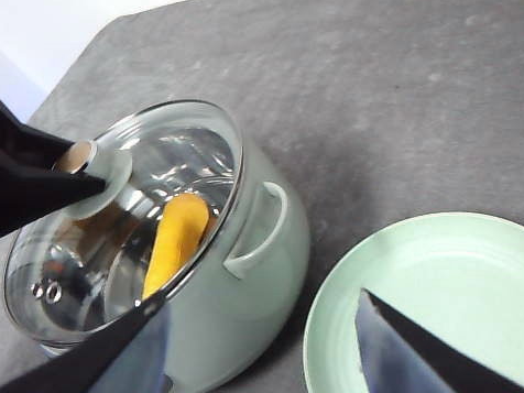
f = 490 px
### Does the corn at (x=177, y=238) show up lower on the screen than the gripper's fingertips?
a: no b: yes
a

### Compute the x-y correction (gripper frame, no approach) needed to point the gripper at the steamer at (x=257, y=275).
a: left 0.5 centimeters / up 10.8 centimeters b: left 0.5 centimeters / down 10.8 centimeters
b

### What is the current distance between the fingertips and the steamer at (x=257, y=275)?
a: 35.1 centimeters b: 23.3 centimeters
b

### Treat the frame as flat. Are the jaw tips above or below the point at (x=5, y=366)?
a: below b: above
b

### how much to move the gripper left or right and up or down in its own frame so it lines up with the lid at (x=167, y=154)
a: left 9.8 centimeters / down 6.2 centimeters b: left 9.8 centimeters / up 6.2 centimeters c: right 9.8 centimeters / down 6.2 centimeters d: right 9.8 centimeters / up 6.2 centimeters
a

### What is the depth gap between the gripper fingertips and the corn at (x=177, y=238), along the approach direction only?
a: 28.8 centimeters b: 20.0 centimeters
a

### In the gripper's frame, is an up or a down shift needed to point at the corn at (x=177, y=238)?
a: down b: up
a

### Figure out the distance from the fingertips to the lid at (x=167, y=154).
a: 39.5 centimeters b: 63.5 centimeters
a

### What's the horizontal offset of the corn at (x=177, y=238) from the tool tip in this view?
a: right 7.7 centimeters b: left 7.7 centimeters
b

